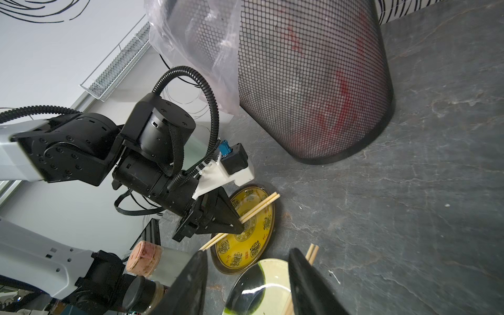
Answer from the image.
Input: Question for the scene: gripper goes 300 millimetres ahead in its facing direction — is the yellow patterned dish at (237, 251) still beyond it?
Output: no
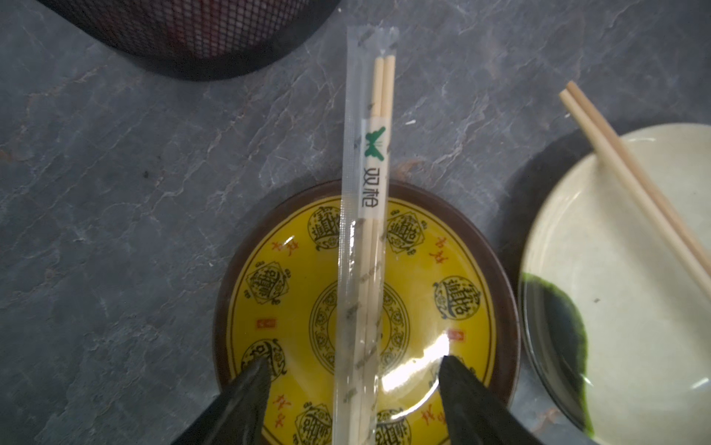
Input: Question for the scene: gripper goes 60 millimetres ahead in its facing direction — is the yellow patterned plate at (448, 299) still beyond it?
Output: no
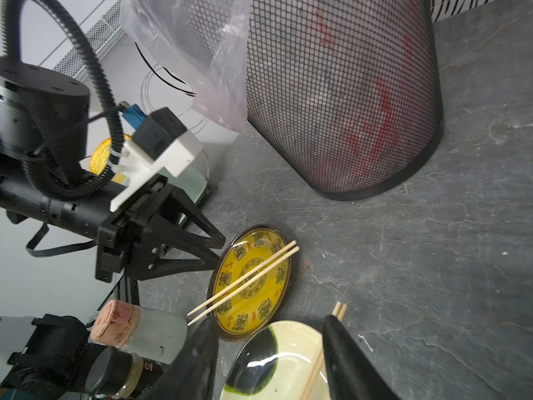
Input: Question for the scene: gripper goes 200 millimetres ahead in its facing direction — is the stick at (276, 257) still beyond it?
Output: no
